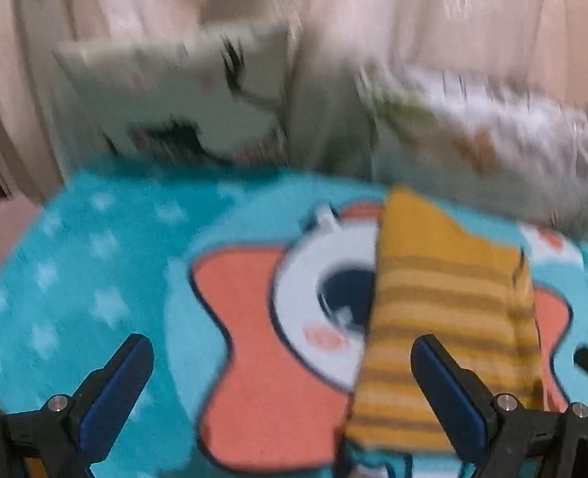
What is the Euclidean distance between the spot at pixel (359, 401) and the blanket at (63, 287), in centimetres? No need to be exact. roughly 39 cm
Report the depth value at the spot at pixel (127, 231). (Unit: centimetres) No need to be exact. roughly 40 cm
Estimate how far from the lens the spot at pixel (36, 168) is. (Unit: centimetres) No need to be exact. roughly 58 cm
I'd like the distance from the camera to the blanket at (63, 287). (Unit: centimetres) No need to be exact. roughly 33 cm
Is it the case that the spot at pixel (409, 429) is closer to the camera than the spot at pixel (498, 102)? yes
